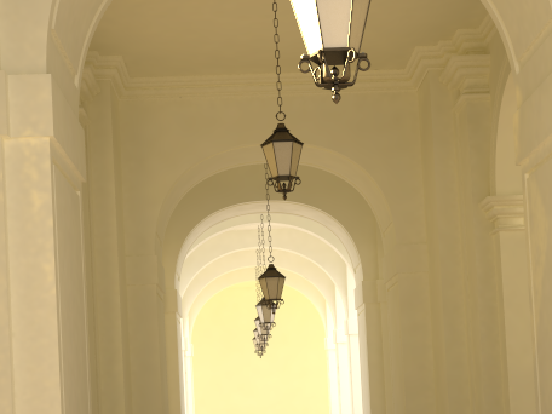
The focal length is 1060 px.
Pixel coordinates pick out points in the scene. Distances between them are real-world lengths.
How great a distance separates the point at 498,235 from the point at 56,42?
25.0ft

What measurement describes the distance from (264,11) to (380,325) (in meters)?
8.25

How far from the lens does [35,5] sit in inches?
296

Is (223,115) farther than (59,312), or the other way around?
(223,115)

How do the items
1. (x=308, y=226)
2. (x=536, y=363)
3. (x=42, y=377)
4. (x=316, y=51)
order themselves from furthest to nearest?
1. (x=308, y=226)
2. (x=536, y=363)
3. (x=42, y=377)
4. (x=316, y=51)

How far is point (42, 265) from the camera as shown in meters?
7.18

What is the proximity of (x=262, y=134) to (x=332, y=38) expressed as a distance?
10.4 m

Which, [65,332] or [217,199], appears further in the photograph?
[217,199]

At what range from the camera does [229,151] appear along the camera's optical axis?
1636cm

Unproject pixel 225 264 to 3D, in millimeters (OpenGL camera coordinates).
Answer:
(-1567, -1811, -33289)

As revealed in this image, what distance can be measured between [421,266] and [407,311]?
27.7 inches

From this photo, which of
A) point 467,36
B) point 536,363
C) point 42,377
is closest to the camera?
point 42,377

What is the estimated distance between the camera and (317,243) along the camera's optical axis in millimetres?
29615

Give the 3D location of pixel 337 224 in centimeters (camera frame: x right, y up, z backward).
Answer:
(120, -35, -2084)

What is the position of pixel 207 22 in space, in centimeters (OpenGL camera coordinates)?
(-86, 231, -1399)

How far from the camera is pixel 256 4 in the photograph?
1346 cm

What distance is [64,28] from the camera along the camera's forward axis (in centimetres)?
802

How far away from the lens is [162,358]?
1612 centimetres

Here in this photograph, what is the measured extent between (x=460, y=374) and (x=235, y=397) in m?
27.9

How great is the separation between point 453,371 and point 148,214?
5029 mm

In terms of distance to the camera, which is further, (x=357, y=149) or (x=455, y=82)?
(x=357, y=149)

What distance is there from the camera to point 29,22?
7.49 meters

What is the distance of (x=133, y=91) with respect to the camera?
52.8ft
